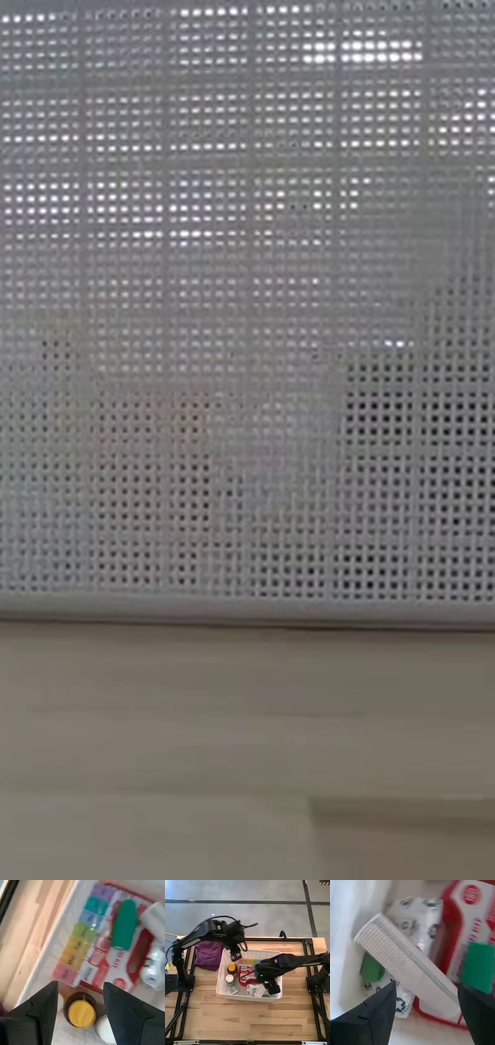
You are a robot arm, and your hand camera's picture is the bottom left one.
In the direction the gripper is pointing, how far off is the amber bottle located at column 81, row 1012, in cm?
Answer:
Projected onto the approach axis, the distance from the fingertips to the amber bottle located at column 81, row 1012 comes to 13.0 cm.
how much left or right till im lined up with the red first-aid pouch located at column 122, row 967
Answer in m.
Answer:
The off-center distance of the red first-aid pouch located at column 122, row 967 from the gripper centerline is 0.108 m to the right.
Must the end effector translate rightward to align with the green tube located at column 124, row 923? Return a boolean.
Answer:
True
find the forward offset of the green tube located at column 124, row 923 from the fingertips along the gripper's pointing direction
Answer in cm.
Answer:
The forward distance from the fingertips along the tool axis to the green tube located at column 124, row 923 is 22.8 cm.
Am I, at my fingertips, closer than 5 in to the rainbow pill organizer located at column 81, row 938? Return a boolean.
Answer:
False
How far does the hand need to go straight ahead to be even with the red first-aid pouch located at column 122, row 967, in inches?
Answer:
The fingertips would draw level with the red first-aid pouch located at column 122, row 967 after a forward move of 8.3 in.
